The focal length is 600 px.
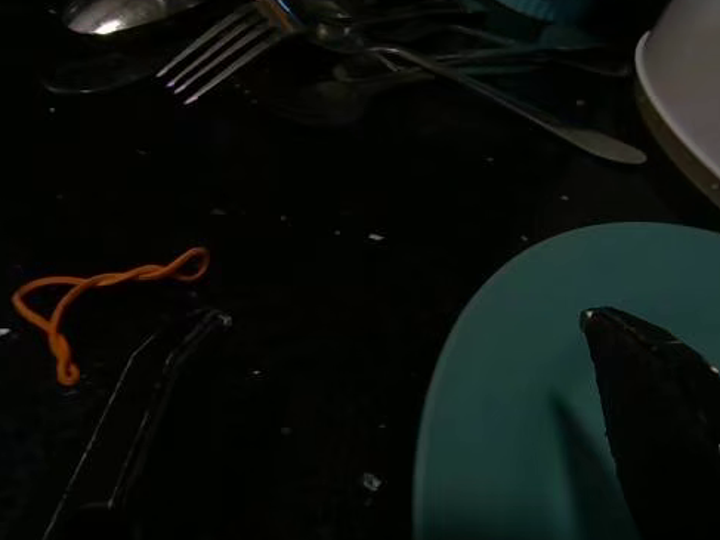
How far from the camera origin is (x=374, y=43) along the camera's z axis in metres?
0.264

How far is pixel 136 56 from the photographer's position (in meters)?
0.223

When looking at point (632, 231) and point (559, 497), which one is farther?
point (632, 231)

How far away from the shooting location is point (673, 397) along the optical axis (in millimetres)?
80

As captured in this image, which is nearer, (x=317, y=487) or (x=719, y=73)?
(x=317, y=487)

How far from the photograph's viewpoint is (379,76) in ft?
0.828

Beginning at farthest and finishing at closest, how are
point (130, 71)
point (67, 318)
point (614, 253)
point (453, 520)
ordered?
point (130, 71) > point (614, 253) > point (67, 318) > point (453, 520)

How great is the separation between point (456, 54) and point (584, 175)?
8.6 cm

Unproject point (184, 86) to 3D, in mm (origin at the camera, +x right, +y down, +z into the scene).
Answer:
(-63, -65, 213)

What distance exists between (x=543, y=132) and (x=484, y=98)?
0.030 m

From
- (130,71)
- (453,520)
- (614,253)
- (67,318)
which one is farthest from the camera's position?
(130,71)

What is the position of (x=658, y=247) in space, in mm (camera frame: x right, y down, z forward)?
(93, -7, 185)

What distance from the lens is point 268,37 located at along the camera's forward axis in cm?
23.6

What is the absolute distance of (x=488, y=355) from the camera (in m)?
0.138

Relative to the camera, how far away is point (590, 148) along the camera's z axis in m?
0.258

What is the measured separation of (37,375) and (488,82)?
0.718 feet

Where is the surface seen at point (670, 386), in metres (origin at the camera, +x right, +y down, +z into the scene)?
(0.042, 0.016, 0.081)

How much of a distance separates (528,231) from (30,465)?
0.537 ft

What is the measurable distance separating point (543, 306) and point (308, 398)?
2.52 inches

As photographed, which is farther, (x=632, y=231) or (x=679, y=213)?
(x=679, y=213)

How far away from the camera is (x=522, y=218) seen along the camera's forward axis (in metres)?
0.217

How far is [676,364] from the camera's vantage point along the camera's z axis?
8.3 centimetres

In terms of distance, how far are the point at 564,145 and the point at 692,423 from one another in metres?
0.200
